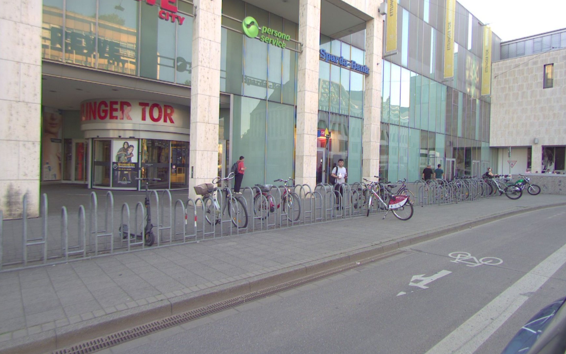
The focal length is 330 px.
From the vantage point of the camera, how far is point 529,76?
1458 inches

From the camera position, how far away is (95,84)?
12205mm

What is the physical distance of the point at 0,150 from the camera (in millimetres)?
7371

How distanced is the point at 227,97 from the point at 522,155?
40323mm

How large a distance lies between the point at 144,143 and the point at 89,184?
137 inches

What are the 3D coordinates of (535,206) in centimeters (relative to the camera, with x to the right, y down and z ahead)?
(967, 108, 1290)

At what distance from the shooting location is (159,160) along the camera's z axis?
19.2 meters

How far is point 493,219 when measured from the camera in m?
9.90

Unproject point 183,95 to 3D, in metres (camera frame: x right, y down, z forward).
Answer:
(-4.44, -3.47, 14.20)

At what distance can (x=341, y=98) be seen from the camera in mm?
20737

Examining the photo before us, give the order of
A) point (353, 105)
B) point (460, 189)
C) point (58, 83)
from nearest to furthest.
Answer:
point (58, 83), point (460, 189), point (353, 105)

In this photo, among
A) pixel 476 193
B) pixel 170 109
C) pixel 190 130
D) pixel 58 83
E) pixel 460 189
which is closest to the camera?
pixel 190 130

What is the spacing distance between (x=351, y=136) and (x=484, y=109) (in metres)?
28.0

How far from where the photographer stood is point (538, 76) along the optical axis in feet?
119

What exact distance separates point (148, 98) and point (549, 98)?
41.0 meters

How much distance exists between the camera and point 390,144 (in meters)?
24.7

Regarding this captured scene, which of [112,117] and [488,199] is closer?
[112,117]

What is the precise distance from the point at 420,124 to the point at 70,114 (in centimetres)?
2573

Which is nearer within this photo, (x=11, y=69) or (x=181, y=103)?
(x=11, y=69)

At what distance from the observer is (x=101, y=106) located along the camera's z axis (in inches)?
574

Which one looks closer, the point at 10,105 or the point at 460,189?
the point at 10,105

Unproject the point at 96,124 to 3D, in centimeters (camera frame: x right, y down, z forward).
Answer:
(-866, -234, 1471)

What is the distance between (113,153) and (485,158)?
39108 mm
